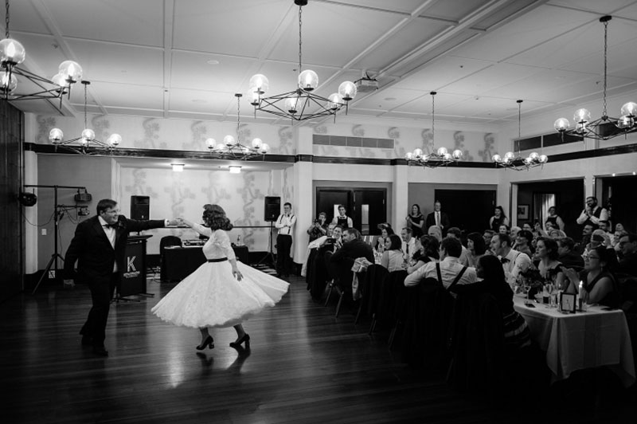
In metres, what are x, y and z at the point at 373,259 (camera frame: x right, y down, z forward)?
(0.81, 0.70, 6.48)

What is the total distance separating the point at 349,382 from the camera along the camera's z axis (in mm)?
4230

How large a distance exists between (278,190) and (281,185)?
6.9 inches

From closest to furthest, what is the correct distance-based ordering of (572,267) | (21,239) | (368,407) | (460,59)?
(368,407) → (572,267) → (460,59) → (21,239)

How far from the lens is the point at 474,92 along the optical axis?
8883 millimetres

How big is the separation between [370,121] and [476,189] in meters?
3.77

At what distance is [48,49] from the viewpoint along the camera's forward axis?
20.3 feet

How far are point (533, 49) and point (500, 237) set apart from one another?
115 inches

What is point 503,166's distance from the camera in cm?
1151

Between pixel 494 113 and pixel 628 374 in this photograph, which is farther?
pixel 494 113

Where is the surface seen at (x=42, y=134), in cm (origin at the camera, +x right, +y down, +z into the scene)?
(-609, -171, 965)

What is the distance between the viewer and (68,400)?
381 centimetres

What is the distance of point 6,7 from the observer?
181 inches

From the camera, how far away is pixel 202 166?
1162 cm

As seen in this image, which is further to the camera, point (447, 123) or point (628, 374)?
point (447, 123)

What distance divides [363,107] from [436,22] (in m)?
4.98

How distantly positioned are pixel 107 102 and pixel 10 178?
2366 mm

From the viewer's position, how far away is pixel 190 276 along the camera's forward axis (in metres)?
5.25

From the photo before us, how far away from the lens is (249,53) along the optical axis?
250 inches

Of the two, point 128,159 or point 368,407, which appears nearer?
point 368,407

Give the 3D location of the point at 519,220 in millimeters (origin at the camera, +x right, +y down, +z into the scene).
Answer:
(5556, 231, 12086)

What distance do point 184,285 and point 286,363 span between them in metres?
1.46

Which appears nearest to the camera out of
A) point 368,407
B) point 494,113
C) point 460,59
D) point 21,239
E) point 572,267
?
point 368,407
